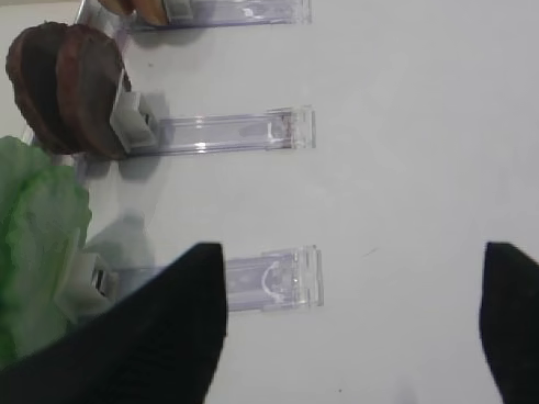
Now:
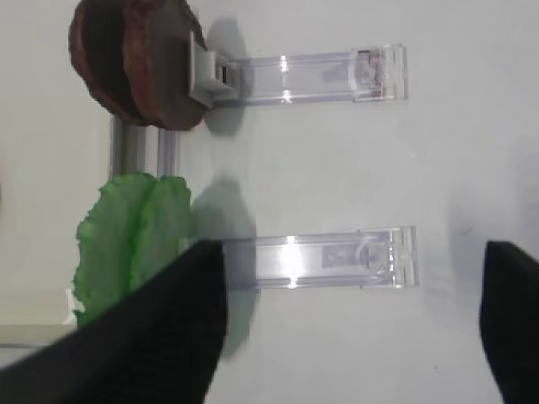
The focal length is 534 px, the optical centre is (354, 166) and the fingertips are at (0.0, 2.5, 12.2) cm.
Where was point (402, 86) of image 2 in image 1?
[310, 138]
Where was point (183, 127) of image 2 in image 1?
[102, 150]
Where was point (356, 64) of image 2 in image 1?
[270, 122]
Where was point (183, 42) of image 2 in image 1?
[113, 84]
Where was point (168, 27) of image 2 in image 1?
[100, 64]
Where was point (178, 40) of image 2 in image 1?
[108, 80]
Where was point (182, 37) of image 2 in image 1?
[112, 80]
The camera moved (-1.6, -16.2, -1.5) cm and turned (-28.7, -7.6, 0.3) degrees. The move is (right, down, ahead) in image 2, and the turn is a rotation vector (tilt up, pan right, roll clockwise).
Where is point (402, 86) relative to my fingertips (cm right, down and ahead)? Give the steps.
Match in image 1: (310, 138)
Lens distortion: small
Without the rotation = (310, 138) rotated by (28.7, 7.6, -0.3) degrees = (380, -164)
Disparity in y = -164 - 86 = -250 px
Pixels from centre = -164 - 166 = -330 px
Depth = (focal length × move down - pixels from centre × move ahead) / disparity = (534 × (-16.2) - (-330) × (-1.5)) / (-250) = (-8650.8 - 495) / (-250) = -9145.8 / (-250) = 36.6 cm
Right of the camera = (x - centre x) × depth / focal length = (402 - 354) × 36.6 / 534 = 3.3 cm
Down from the camera = (y - centre y) × depth / focal length = (86 - 166) × 36.6 / 534 = -5.5 cm
From the fingertips = (right, down, depth) - fingertips = (3.3, -5.5, 36.6) - (0.0, 2.5, 12.2) = (3.3, -8.0, 24.4) cm
Between the fingers? no
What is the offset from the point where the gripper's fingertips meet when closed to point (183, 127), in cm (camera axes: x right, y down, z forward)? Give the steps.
Match in image 1: (102, 150)
Lens distortion: small
Without the rotation = (102, 150) rotated by (28.7, 7.6, -0.3) degrees = (154, -137)
Disparity in y = -137 - 127 = -264 px
Pixels from centre = -137 - 166 = -303 px
Depth = (focal length × move down - pixels from centre × move ahead) / disparity = (534 × (-16.2) - (-303) × (-1.5)) / (-264) = (-8650.8 - 454.5) / (-264) = -9105.3 / (-264) = 34.5 cm
Right of the camera = (x - centre x) × depth / focal length = (183 - 354) × 34.5 / 534 = -11.0 cm
Down from the camera = (y - centre y) × depth / focal length = (127 - 166) × 34.5 / 534 = -2.5 cm
From the fingertips = (right, down, depth) - fingertips = (-11.0, -2.5, 34.5) - (0.0, 2.5, 12.2) = (-11.0, -5.0, 22.3) cm
Between the fingers? no
